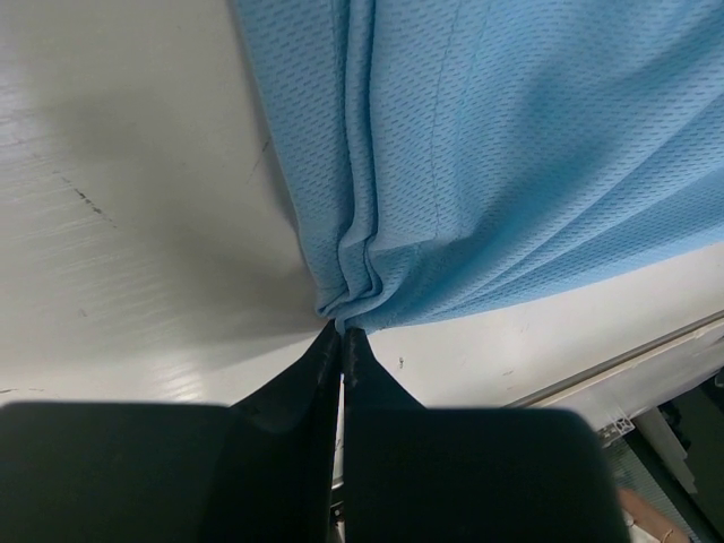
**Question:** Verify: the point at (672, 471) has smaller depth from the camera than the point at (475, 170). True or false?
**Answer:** False

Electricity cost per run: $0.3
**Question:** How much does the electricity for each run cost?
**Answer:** The electricity costs $0.3 per run.

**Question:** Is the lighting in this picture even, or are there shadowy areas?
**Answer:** The lighting is uneven, with soft shadows on the pale surface and a dark area near the bottom.

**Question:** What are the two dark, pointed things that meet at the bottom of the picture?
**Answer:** The gripper's fingers

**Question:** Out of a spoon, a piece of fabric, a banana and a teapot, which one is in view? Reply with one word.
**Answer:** Fabric

